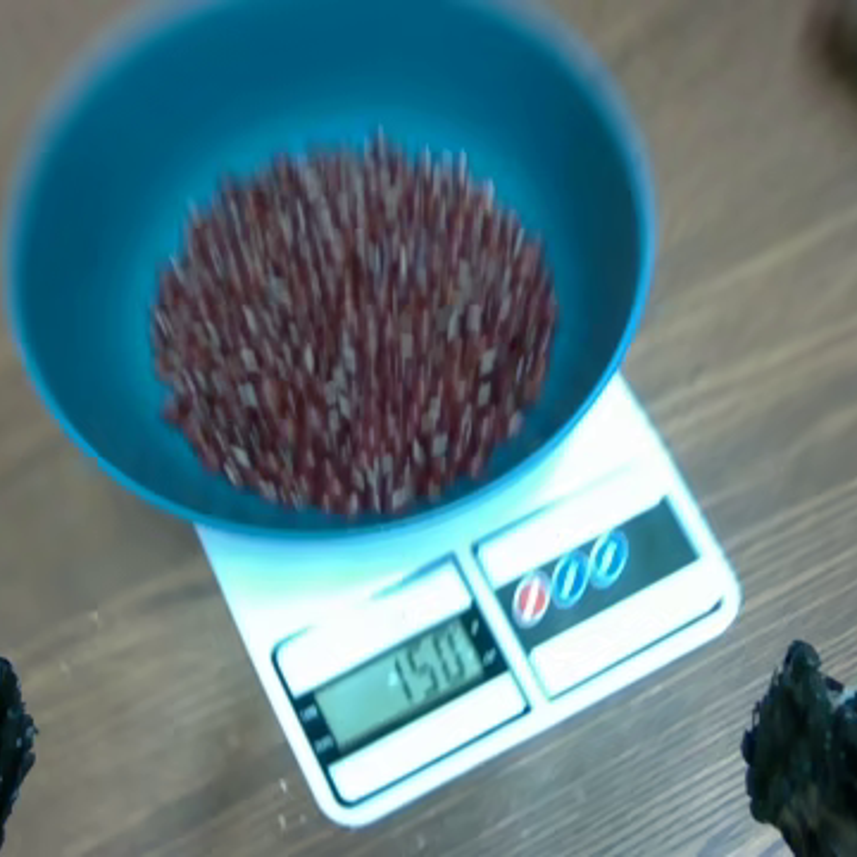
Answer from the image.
From the fingertips, the distance to the white scale at (441,632) comes to 16.1 cm.
The side of the gripper that the blue bowl at (229,82) is on is the left.
In the end effector frame, the vertical misalignment between the approach axis and the blue bowl at (229,82) is 6.4 cm up.
